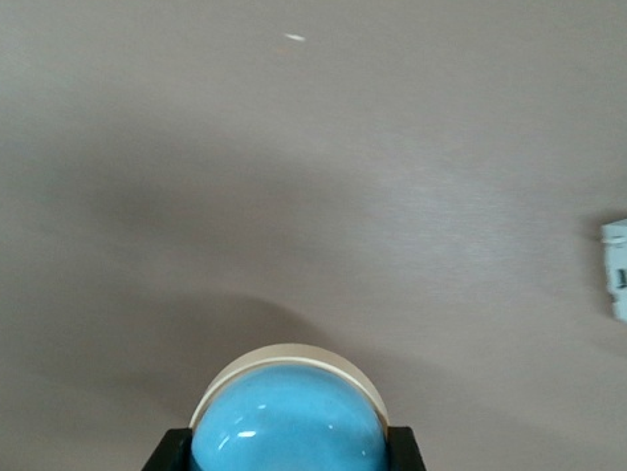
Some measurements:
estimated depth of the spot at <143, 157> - 0.21 m
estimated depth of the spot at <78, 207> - 0.21 m
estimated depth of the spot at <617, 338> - 0.22 m
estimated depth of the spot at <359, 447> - 0.13 m
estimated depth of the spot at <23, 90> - 0.21 m
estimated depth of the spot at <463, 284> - 0.22 m
